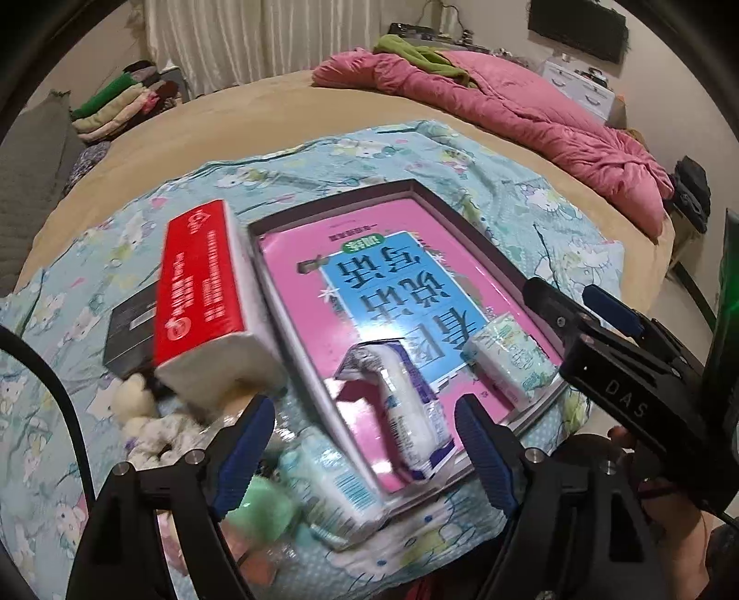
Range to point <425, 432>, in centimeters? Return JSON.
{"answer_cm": 16.5}
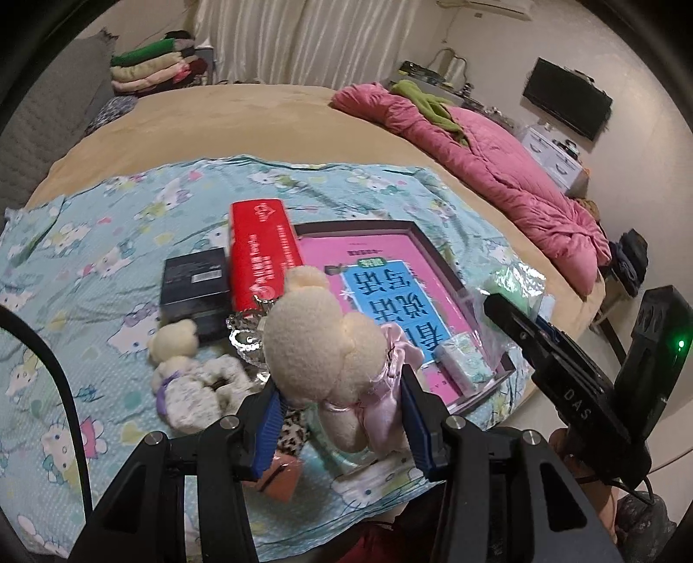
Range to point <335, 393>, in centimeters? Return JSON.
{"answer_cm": 9.9}
